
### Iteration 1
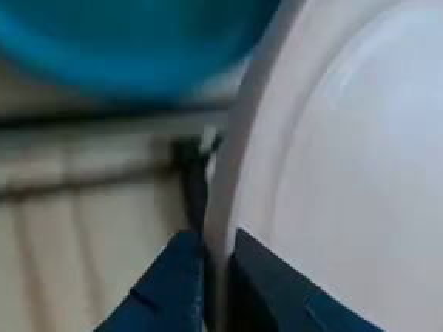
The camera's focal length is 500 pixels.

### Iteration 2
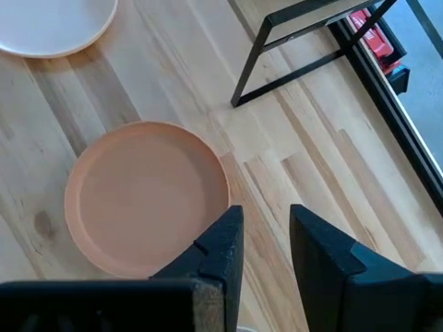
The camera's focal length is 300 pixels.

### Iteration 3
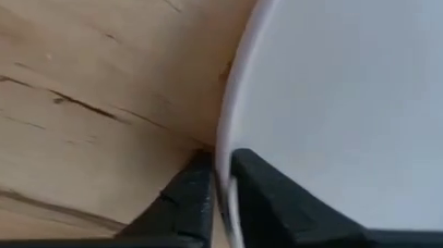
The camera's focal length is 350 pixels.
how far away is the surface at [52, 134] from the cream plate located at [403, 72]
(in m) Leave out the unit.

0.105

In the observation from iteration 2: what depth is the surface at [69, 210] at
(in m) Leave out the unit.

0.347

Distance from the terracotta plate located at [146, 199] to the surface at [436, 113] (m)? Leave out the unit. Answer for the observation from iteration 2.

1.649

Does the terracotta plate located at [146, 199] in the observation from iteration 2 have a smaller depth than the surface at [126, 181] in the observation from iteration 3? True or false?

False

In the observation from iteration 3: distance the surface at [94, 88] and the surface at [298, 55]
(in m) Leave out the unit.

0.055

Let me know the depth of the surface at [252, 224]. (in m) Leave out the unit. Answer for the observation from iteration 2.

0.388

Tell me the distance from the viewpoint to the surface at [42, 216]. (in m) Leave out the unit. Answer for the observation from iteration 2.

0.353

